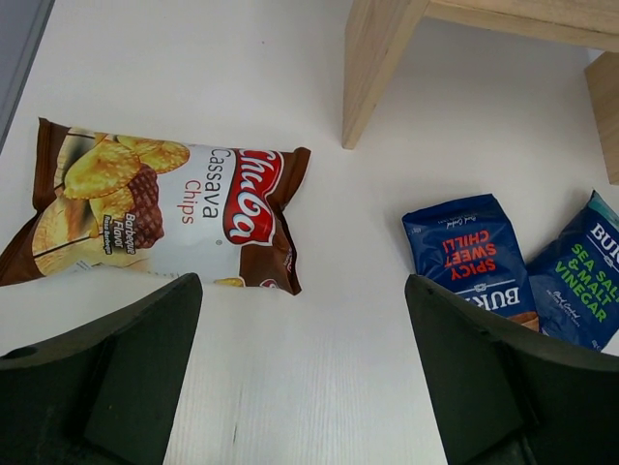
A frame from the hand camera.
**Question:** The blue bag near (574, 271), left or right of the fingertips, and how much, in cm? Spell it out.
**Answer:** right by thirty-one centimetres

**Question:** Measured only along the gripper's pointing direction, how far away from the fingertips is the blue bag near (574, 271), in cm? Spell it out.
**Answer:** seventeen centimetres

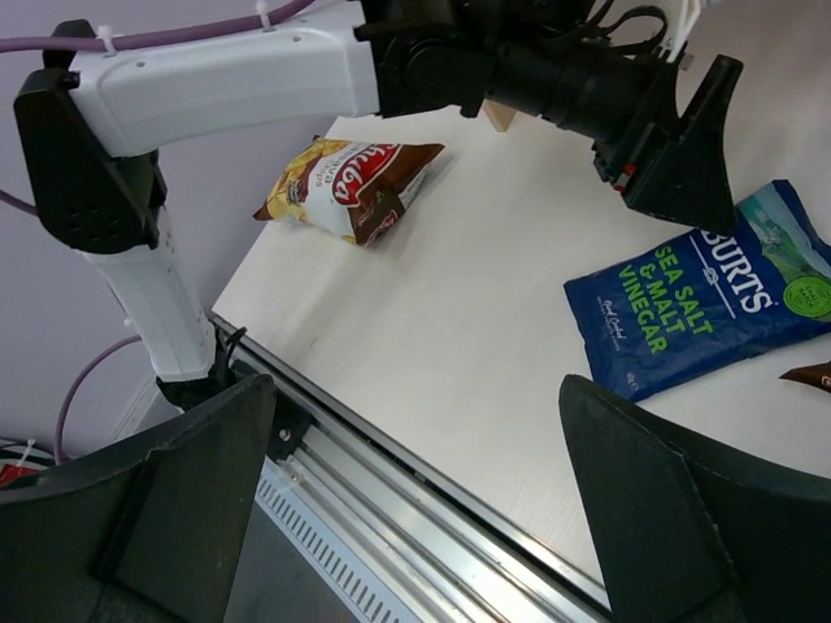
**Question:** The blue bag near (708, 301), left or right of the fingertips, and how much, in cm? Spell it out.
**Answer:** right by twenty-two centimetres

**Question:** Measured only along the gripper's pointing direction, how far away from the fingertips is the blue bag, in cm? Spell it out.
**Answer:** seventeen centimetres

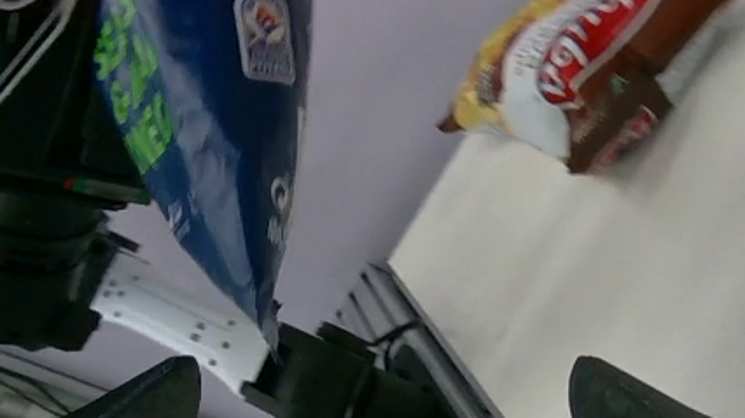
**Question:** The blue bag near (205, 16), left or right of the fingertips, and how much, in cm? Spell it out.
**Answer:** left by three centimetres

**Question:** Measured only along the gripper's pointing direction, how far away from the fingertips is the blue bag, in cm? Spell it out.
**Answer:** three centimetres

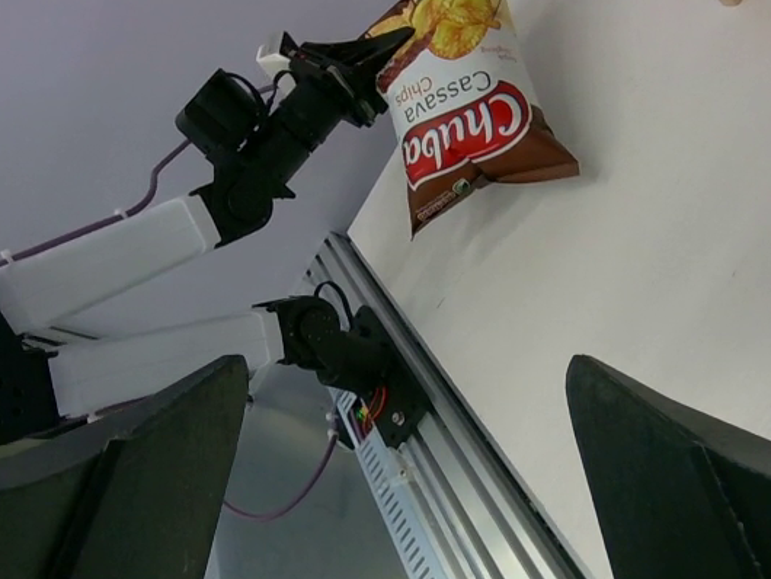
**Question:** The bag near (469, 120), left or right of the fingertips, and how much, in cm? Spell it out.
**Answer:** right by five centimetres

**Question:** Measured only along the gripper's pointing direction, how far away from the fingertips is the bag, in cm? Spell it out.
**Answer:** thirty-four centimetres

